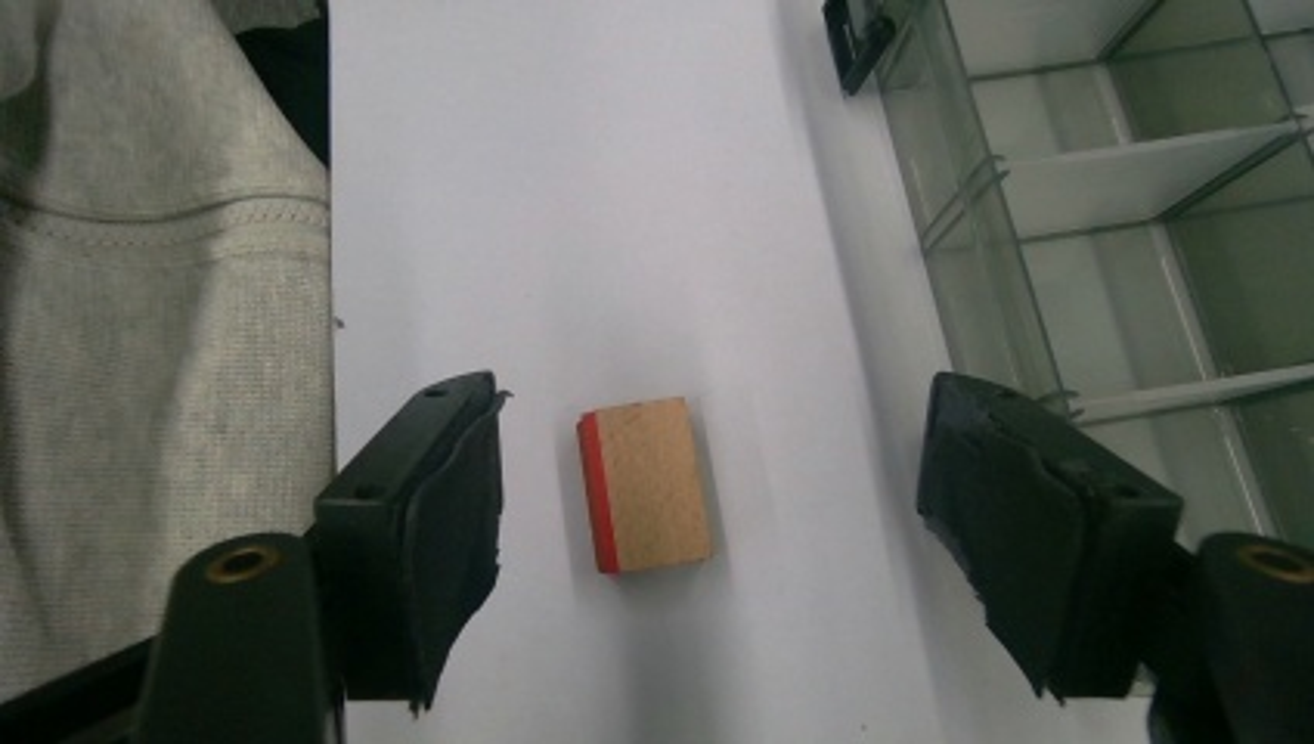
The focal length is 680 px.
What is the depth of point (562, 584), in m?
0.155
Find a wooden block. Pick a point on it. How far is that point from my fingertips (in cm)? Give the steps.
Where the fingertips would meet: at (709, 411), depth: about 11.2 cm
Wooden block: at (636, 438), depth: about 14.7 cm
Forward = object depth - fingertip depth = 14.7 - 11.2 = 3.5 cm
Right of the fingertips: about -1.3 cm
Down from the fingertips: about 0.8 cm
Straight-line distance = sqrt(forward^2 + right^2 + down^2) = sqrt(3.5^2 + (-1.3)^2 + 0.8^2) = 3.8 cm
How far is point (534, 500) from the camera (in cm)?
15.9
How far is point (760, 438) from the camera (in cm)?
16.3
